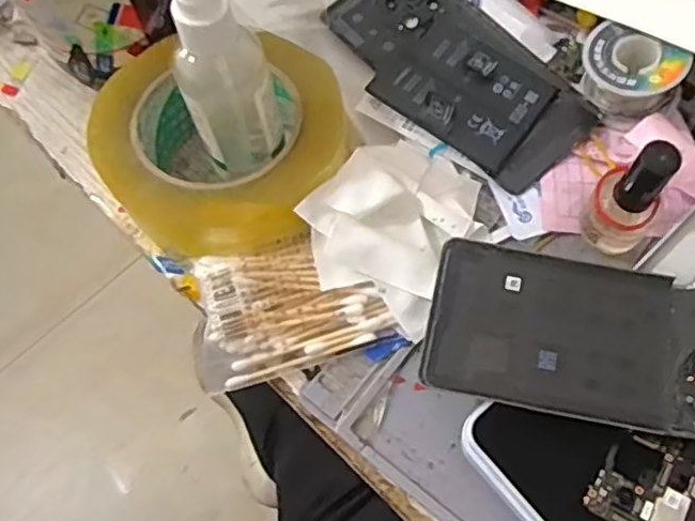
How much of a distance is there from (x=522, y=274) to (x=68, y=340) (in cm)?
101.5

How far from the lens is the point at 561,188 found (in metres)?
0.340

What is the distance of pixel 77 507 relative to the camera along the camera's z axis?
3.409 feet

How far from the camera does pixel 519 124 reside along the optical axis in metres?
0.354

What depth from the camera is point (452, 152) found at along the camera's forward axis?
358 millimetres

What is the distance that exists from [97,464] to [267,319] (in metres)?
0.868

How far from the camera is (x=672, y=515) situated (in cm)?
25.1

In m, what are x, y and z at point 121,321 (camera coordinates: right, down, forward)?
(-0.370, 0.101, 1.156)

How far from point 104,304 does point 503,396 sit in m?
1.013

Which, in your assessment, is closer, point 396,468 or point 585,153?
point 396,468

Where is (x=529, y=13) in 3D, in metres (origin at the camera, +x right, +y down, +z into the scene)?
(0.110, -0.148, 0.392)

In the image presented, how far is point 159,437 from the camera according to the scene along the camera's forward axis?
1.073 meters

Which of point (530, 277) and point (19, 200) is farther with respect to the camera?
point (19, 200)

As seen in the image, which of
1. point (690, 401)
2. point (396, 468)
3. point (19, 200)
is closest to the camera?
point (690, 401)

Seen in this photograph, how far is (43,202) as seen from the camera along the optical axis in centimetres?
127.4

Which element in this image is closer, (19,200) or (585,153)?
(585,153)

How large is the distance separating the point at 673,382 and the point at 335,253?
15.8 centimetres

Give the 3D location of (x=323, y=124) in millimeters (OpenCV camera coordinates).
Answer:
(-11, -67, 331)

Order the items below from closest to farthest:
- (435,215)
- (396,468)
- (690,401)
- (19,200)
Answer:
(690,401), (396,468), (435,215), (19,200)

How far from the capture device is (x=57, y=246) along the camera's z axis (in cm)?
120.3

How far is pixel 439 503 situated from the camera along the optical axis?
11.34 inches

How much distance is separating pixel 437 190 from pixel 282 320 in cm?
10.1

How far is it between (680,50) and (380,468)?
10.14 inches
